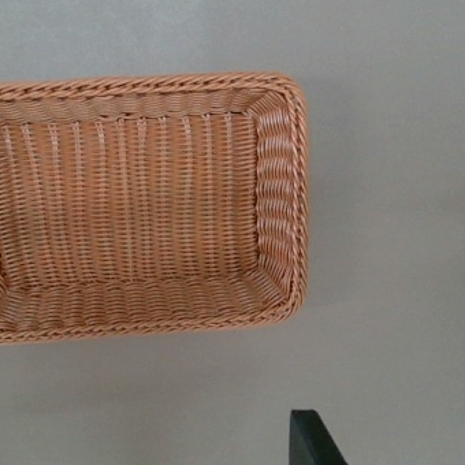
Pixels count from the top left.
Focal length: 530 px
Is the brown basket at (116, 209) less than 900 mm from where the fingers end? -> Yes
